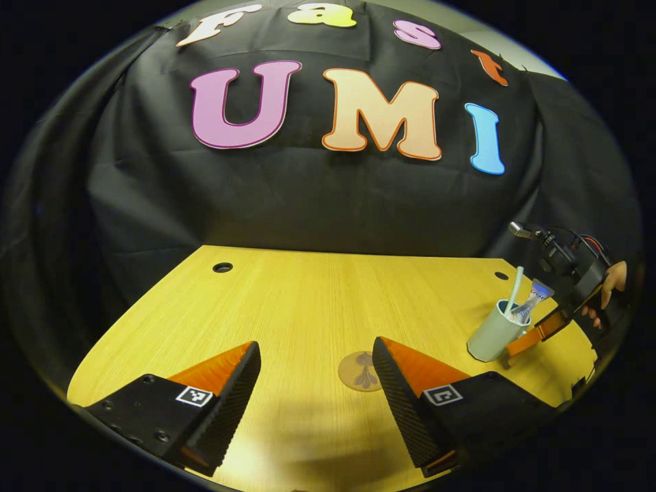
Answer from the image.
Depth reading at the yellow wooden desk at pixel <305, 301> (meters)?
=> 0.412 meters
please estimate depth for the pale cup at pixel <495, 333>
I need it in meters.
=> 0.234 meters
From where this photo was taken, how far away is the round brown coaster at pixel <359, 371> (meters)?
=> 0.256 meters
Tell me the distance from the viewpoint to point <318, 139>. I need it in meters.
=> 0.484 meters
